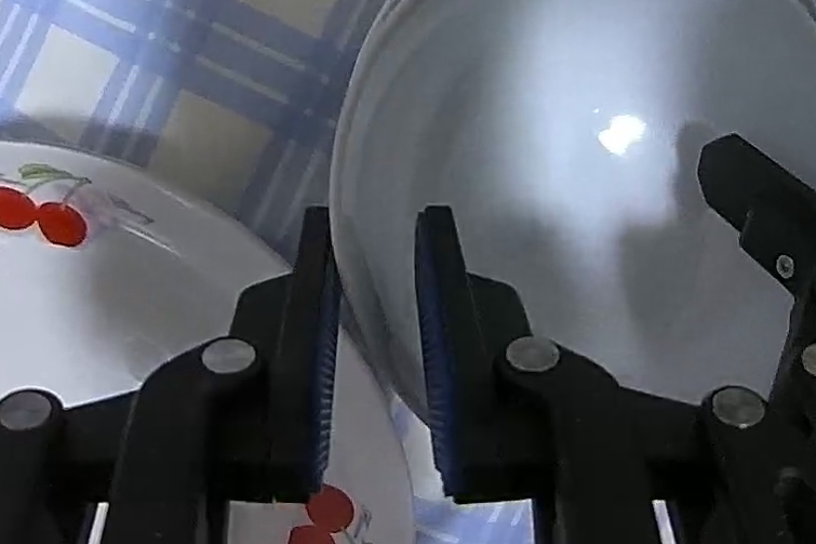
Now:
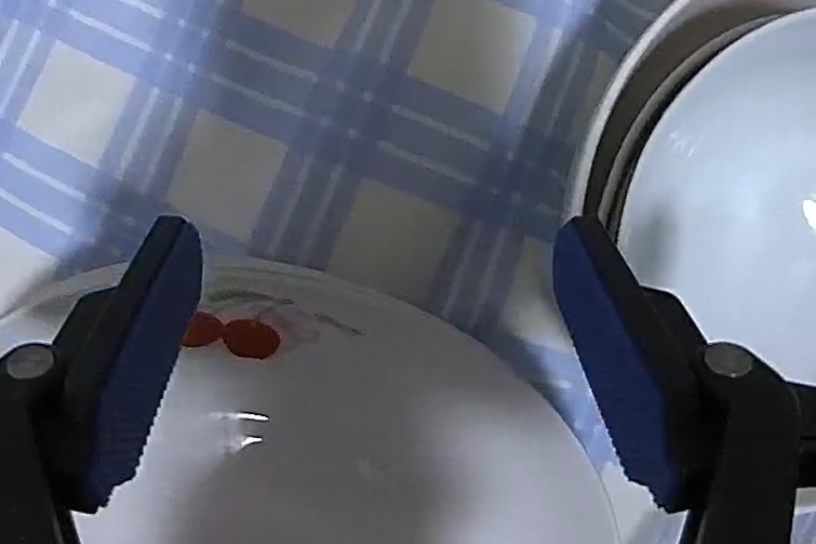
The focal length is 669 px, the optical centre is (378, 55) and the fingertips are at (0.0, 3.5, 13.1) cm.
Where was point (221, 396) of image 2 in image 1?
[32, 277]
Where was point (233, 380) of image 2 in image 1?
[44, 263]
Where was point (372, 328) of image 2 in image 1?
[162, 219]
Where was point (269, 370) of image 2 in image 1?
[77, 257]
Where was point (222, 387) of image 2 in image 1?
[34, 269]
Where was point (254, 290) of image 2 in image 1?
[60, 169]
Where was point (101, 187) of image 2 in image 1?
out of view
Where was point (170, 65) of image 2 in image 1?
out of view
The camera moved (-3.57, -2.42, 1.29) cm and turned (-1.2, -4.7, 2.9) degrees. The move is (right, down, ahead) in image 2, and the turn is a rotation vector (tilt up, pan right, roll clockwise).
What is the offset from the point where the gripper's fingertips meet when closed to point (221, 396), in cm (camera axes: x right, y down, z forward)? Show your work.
Match in image 1: (32, 277)
Lens distortion: noticeable, but triangulation still works here
Corrected for the turn = (32, 277) rotated by (1.2, 4.7, -2.9) degrees = (112, 269)
Disparity in y = 269 − 396 = -127 px
Pixels from centre = 269 − 55 = 214 px
Depth = (focal length × move down − pixels from centre × move ahead) / disparity = (669 × (-2.42) − 214 × 1.29) / (-127) = (-1618.98 − 276.06) / (-127) = -1895.04 / (-127) = 14.9 cm
Right of the camera ≈ -4.0 cm
Down from the camera ≈ 8.5 cm
Offset = (right, down, depth) − fingertips = (-4.0, 8.5, 14.9) − (0.0, 3.5, 13.1) = (-4.0, 5.0, 1.8) cm
Between the fingers? no
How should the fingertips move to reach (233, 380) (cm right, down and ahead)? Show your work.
Match in image 1: (44, 263)
Lens distortion: noticeable, but triangulation still works here
Corrected for the turn = (44, 263) rotated by (1.2, 4.7, -2.9) degrees = (122, 255)
Disparity in y = 255 − 380 = -125 px
Pixels from centre = 255 − 55 = 200 px
Depth = (focal length × move down − pixels from centre × move ahead) / disparity = (669 × (-2.42) − 200 × 1.29) / (-125) = (-1618.98 − 258) / (-125) = -1876.98 / (-125) = 15.0 cm
Right of the camera ≈ -3.6 cm
Down from the camera ≈ 8.1 cm
Offset = (right, down, depth) − fingertips = (-3.6, 8.1, 15.0) − (0.0, 3.5, 13.1) = (-3.6, 4.6, 1.9) cm
Between the fingers? no
